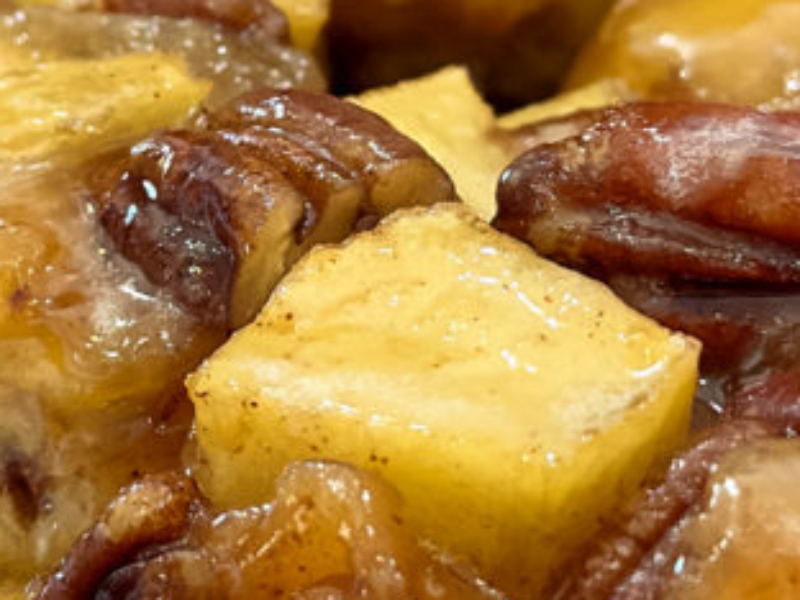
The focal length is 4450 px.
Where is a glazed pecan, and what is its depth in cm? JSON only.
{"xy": [742, 193], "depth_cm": 23.9}
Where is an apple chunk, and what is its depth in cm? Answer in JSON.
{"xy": [452, 391], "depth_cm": 22.7}
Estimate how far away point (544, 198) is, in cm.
24.3
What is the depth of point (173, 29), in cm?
26.4
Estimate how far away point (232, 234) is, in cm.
23.9
